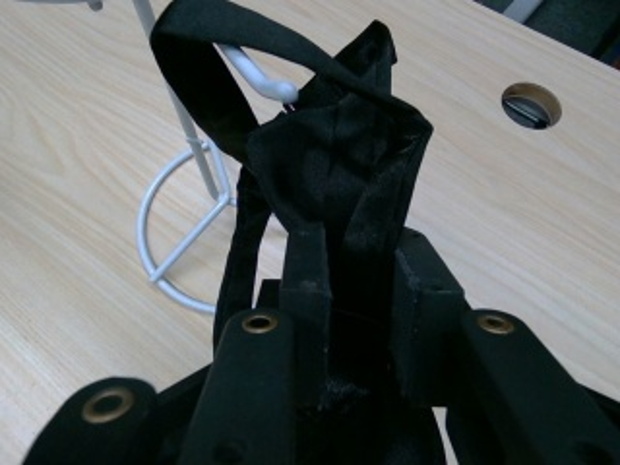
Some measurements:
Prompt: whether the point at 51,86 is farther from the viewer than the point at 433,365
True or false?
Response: true

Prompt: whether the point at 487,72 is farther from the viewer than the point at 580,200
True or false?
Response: true

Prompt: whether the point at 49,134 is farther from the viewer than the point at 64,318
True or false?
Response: true

